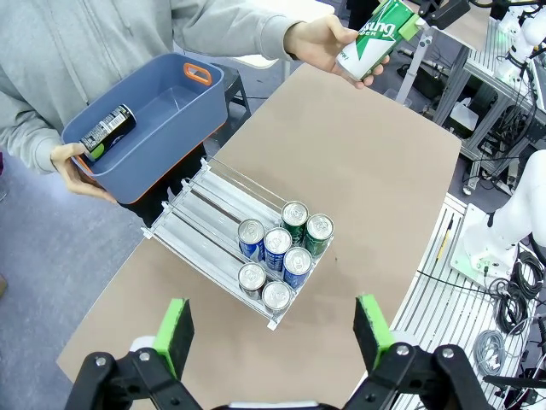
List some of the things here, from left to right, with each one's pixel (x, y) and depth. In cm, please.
1. black can: [121, 120]; 50.9 cm
2. silver metal rack: [200, 225]; 71.3 cm
3. black stool: [233, 84]; 162.7 cm
4. blue can: [251, 231]; 56.6 cm
5. blue can: [277, 241]; 55.7 cm
6. green can: [294, 213]; 58.1 cm
7. blue can: [298, 260]; 54.0 cm
8. green can: [319, 231]; 56.5 cm
9. silver metal rack: [482, 65]; 129.3 cm

